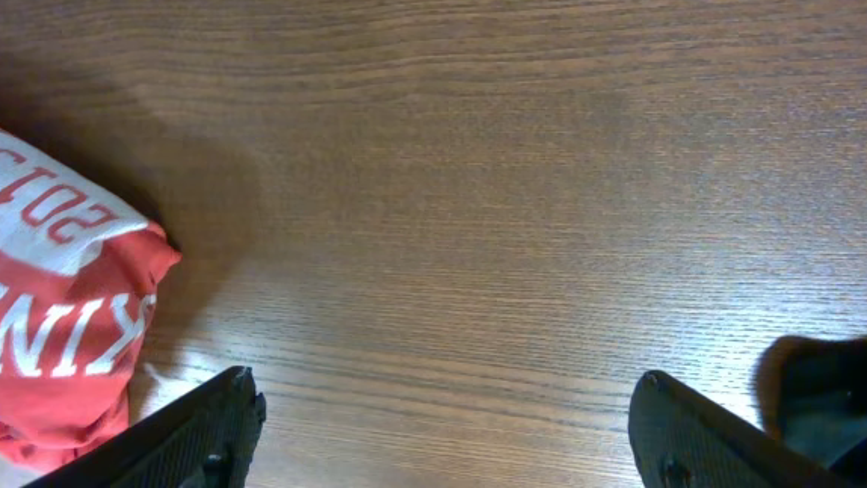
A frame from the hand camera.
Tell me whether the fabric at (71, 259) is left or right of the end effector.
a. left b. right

a

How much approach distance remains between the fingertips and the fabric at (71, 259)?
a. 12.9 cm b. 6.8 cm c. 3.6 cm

a

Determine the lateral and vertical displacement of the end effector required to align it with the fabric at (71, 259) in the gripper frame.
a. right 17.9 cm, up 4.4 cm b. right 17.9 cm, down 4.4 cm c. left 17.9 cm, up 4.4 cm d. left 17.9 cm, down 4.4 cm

d

